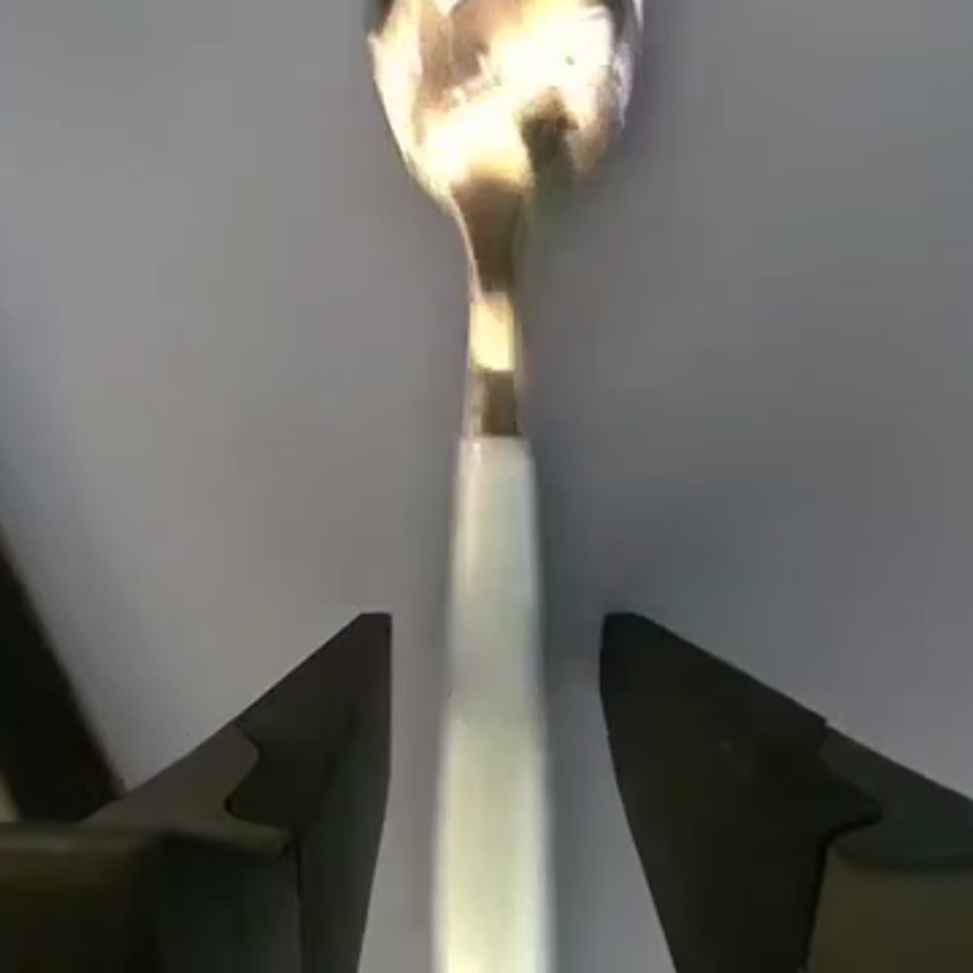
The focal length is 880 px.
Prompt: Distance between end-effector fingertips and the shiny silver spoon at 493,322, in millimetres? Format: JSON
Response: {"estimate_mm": 40}

